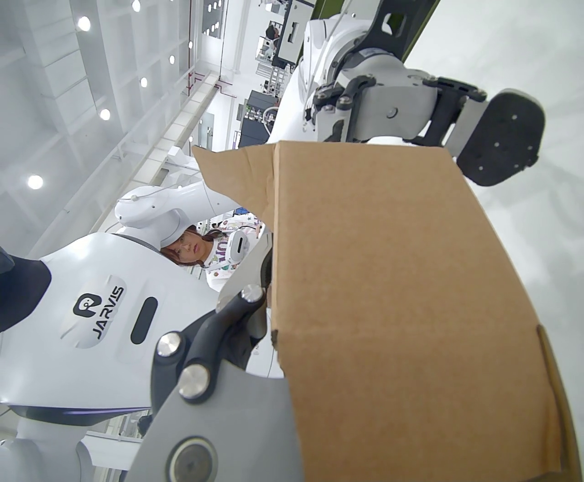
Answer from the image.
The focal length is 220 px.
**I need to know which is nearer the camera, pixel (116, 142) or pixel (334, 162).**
Pixel (334, 162).

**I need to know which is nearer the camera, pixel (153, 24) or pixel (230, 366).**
Pixel (230, 366).

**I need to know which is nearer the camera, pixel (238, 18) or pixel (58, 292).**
Pixel (58, 292).

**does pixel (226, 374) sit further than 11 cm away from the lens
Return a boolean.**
False

